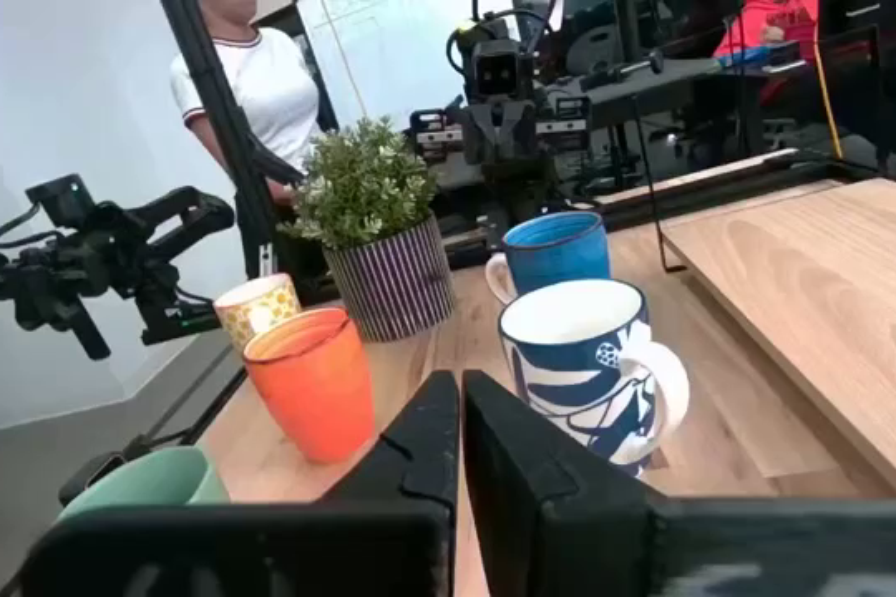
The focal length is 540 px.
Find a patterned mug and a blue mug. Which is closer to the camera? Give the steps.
Patterned mug: at (256, 305), depth ≈ 54.4 cm
Blue mug: at (603, 380), depth ≈ 28.0 cm
Compare the depths: 28.0 < 54.4
Answer: blue mug
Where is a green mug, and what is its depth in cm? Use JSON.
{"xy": [171, 478], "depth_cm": 31.9}
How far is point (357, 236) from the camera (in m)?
0.558
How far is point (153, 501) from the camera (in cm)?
31.8
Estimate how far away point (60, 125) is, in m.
2.425
